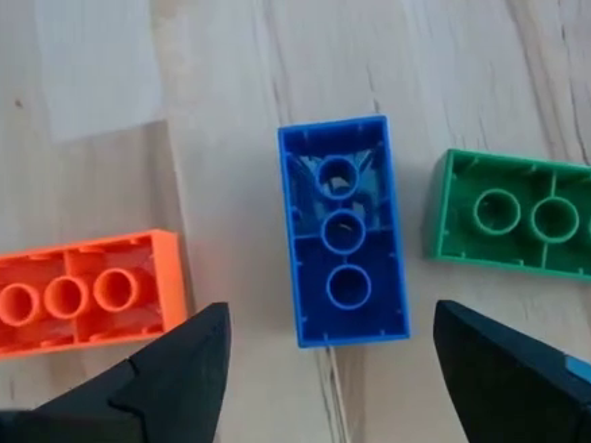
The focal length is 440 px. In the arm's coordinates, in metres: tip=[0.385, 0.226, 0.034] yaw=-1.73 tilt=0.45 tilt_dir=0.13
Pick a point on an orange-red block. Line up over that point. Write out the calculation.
Orange-red block: at (72, 293)
Where the gripper would land: (341, 312)
Gap right in the picture ≈ -0.084 m
Gap up in the picture ≈ 0.005 m
Picture right, in the arm's axes = (cos(yaw), sin(yaw)) = (cos(-1.73), sin(-1.73)) = (-0.159, -0.987)
Picture up, in the arm's axes = (-sin(yaw), cos(yaw)) = (0.987, -0.159)
Move = gap right · picture right + gap up · picture up = -0.084 · (-0.159, -0.987) + 0.005 · (0.987, -0.159) = (0.018, 0.082) m
Goal = tip + move = (0.385, 0.226) + (0.018, 0.082) = (0.403, 0.308) m
Distance to move = √(0.018² + 0.082²) = 0.084 m
Lined up already (within 0.02 m)? 0.084 ≥ 0.02, so no
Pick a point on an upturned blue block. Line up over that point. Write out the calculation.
Upturned blue block: at (342, 230)
Where the gripper would land: (341, 312)
Gap right in the picture ≈ 0.000 m
Gap up in the picture ≈ 0.024 m
Picture right, in the arm's axes = (cos(yaw), sin(yaw)) = (cos(-1.73), sin(-1.73)) = (-0.159, -0.987)
Picture up, in the arm's axes = (-sin(yaw), cos(yaw)) = (0.987, -0.159)
Move = gap right · picture right + gap up · picture up = 0.000 · (-0.159, -0.987) + 0.024 · (0.987, -0.159) = (0.024, -0.004) m
Goal = tip + move = (0.385, 0.226) + (0.024, -0.004) = (0.409, 0.222) m
Distance to move = √(0.024² + (-0.004)²) = 0.024 m
Lined up already (within 0.02 m)? 0.024 ≥ 0.02, so no
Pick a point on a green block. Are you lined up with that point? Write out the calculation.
Green block: at (557, 220)
Where the gripper would land: (341, 312)
Gap right in the picture ≈ 0.061 m
Gap up in the picture ≈ 0.027 m
Picture right, in the arm's axes = (cos(yaw), sin(yaw)) = (cos(-1.73), sin(-1.73)) = (-0.159, -0.987)
Picture up, in the arm's axes = (-sin(yaw), cos(yaw)) = (0.987, -0.159)
Move = gap right · picture right + gap up · picture up = 0.061 · (-0.159, -0.987) + 0.027 · (0.987, -0.159) = (0.017, -0.065) m
Goal = tip + move = (0.385, 0.226) + (0.017, -0.065) = (0.402, 0.161) m
Distance to move = √(0.017² + (-0.065)²) = 0.067 m
Lined up (within 0.02 m)? 0.067 ≥ 0.02, so no
